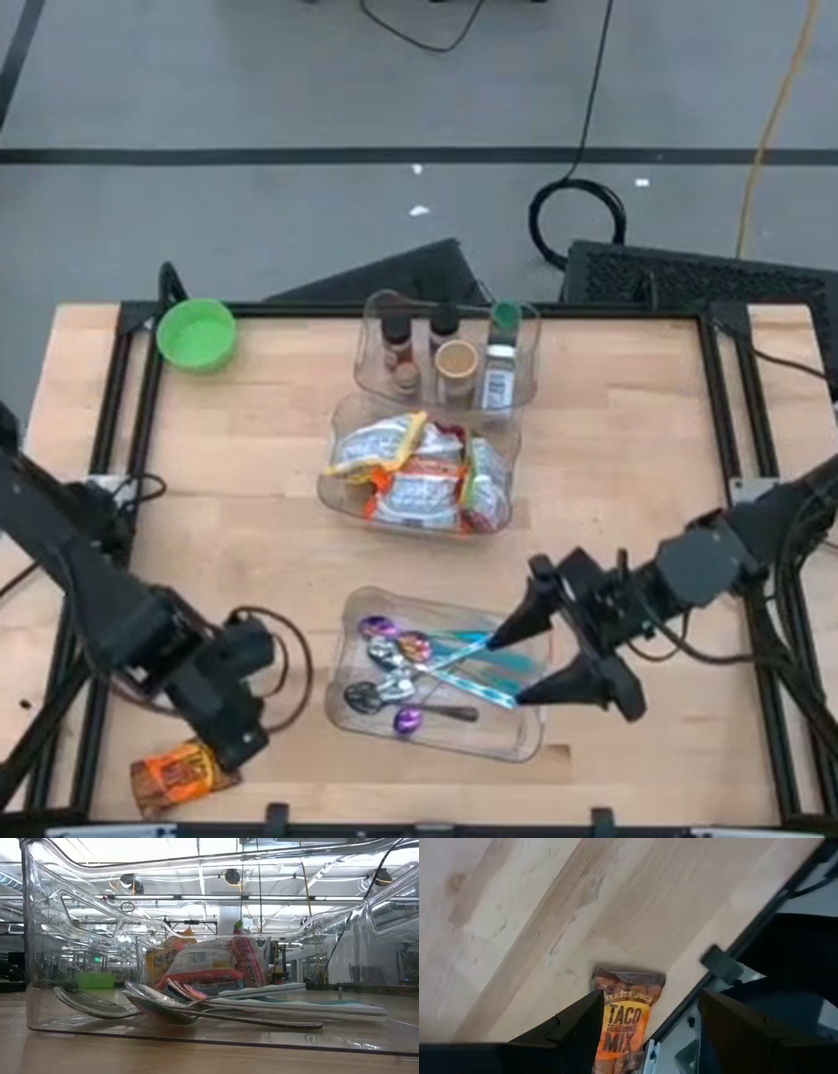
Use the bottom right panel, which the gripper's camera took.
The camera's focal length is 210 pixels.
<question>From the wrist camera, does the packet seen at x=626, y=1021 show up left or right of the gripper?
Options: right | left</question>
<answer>left</answer>
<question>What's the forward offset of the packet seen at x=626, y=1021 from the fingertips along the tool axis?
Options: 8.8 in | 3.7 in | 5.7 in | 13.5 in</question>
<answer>3.7 in</answer>
